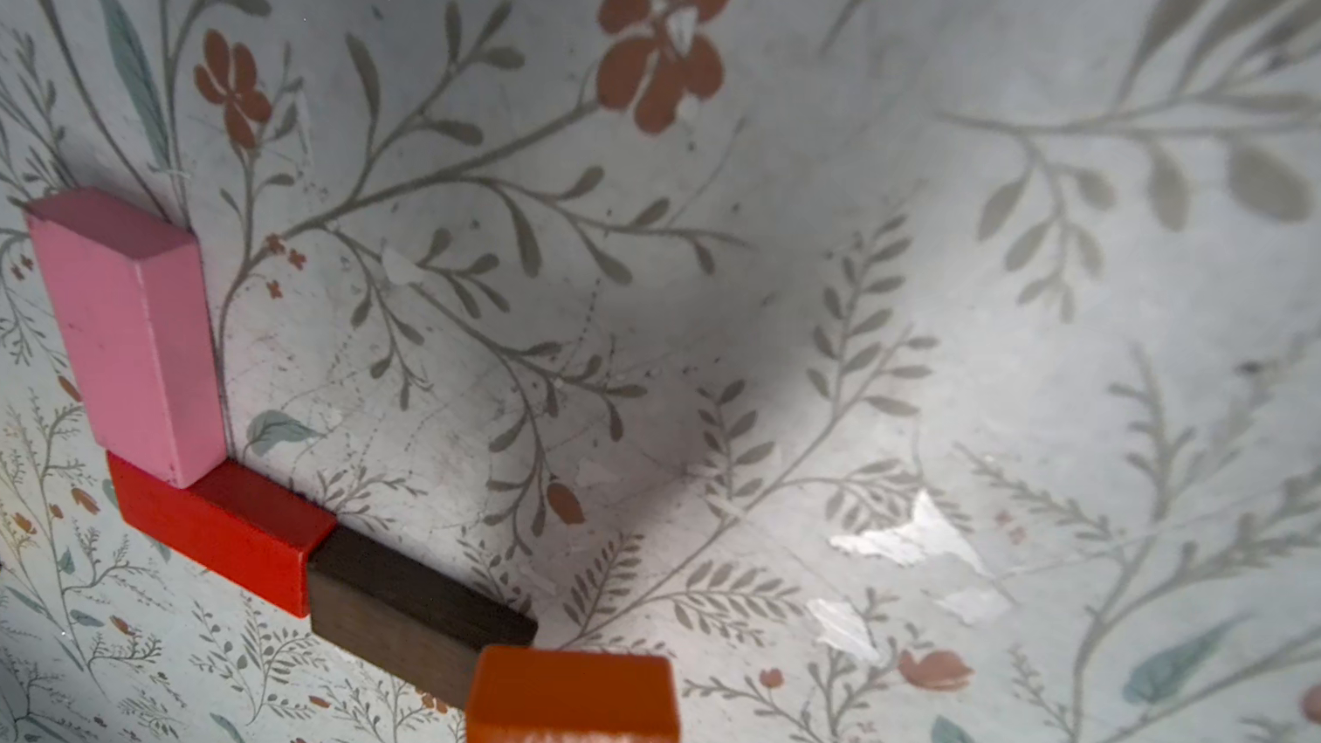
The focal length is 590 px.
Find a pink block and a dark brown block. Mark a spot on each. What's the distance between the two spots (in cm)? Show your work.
Pink block: pixel (116, 263), depth ≈ 11.4 cm
Dark brown block: pixel (390, 608), depth ≈ 14.7 cm
Offset across the image ≈ 8.3 cm
Depth offset = 14.7 − 11.4 = 3.3 cm
Distance = √(offset across the image² + depth offset²) = √(8.3² + 3.3²) = 8.9 cm
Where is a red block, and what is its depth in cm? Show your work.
Position in the image: (233, 521)
Opposite edges: (109, 454), (306, 561)
Apparent span = √((306 − 109)² + (561 − 454)²) = 224 px
Physical span ≈ 5.9 cm
Depth = focal length × physical span / apparent span = 590 × 5.9 / 224 = 15.5 cm
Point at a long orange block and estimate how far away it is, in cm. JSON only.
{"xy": [570, 718], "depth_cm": 7.6}
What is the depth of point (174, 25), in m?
0.101
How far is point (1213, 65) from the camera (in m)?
0.063
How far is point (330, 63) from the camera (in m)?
0.095
